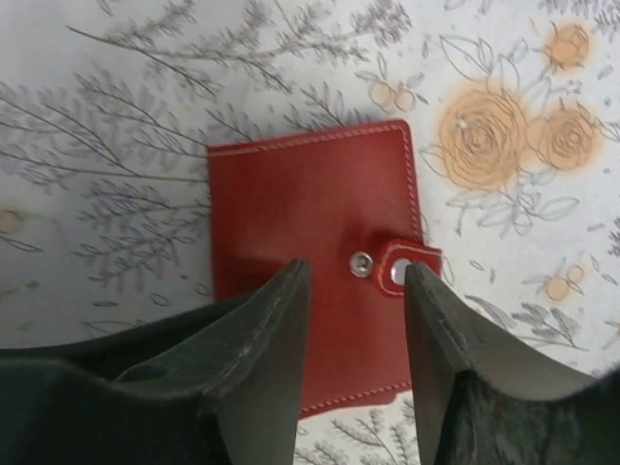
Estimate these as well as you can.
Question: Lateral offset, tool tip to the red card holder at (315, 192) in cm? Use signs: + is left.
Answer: +1.5

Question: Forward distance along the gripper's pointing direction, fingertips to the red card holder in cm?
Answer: 4.9

